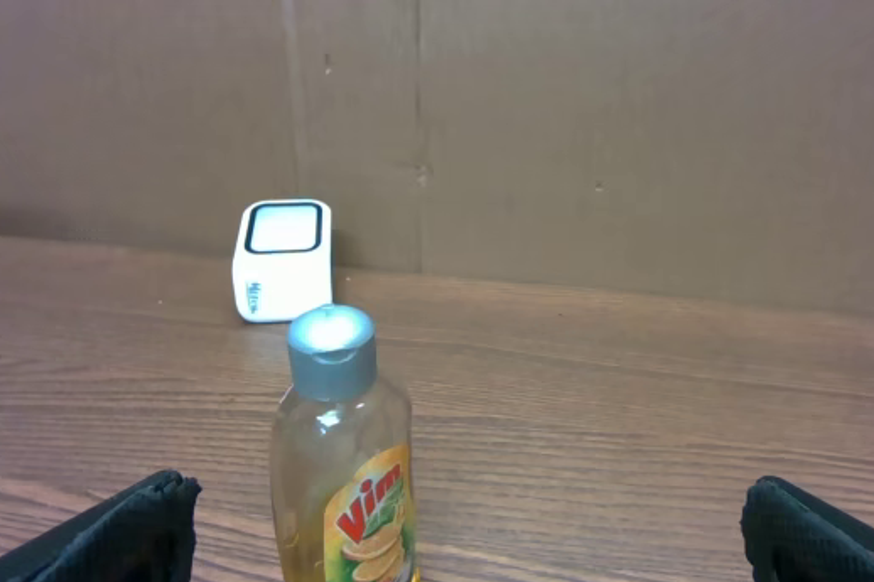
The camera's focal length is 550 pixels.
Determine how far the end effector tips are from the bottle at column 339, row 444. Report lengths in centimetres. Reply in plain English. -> Distance from the fingertips to the bottle at column 339, row 444: 11.6 cm.
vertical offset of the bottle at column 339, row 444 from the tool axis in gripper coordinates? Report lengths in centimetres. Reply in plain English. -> It's 5.8 cm down.
